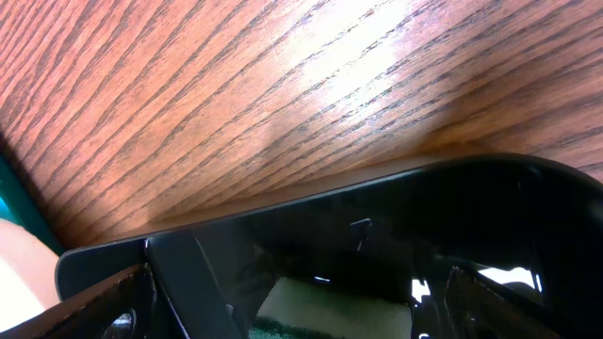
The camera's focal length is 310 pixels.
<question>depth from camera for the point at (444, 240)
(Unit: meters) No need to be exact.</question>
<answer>Roughly 0.11 meters.</answer>
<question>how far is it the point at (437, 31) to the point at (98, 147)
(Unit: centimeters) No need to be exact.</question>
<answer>Best guess: 17 centimeters.</answer>
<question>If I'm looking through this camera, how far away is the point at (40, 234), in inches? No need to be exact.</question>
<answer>I'd say 7 inches.</answer>
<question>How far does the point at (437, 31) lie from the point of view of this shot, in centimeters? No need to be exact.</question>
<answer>Estimated at 9 centimeters.</answer>
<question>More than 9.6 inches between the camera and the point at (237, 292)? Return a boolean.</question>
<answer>false</answer>
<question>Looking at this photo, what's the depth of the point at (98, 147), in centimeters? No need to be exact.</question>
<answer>Estimated at 16 centimeters.</answer>
